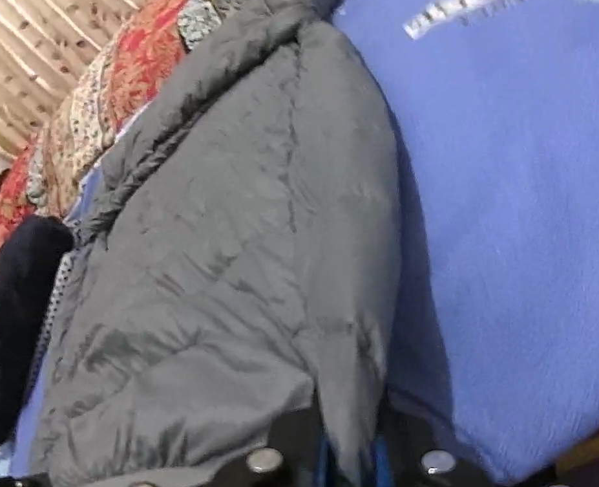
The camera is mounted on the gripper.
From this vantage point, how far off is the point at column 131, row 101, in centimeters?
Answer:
74.4 centimeters
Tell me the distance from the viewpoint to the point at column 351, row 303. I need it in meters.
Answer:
0.120 meters
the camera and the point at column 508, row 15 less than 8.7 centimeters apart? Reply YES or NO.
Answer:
NO
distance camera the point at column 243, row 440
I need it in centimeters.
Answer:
14.4 centimeters
